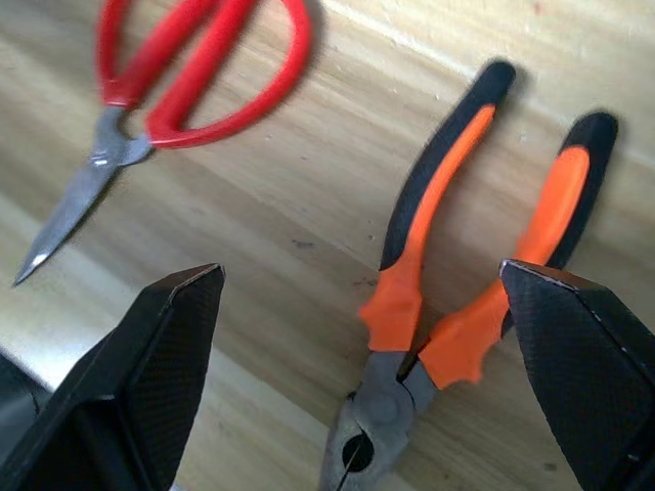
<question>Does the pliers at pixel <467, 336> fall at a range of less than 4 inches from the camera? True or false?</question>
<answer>false</answer>
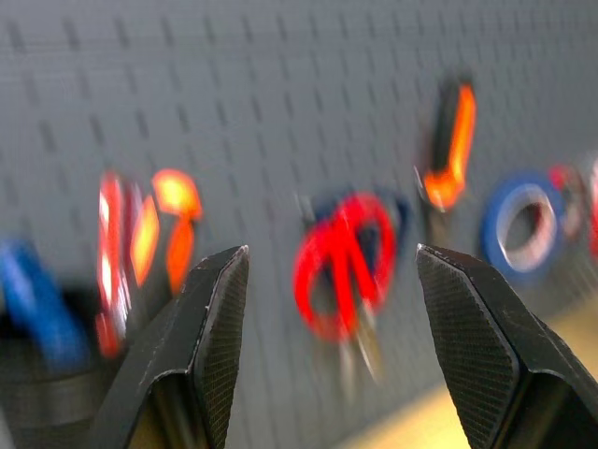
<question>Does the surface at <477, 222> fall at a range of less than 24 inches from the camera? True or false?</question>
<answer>true</answer>
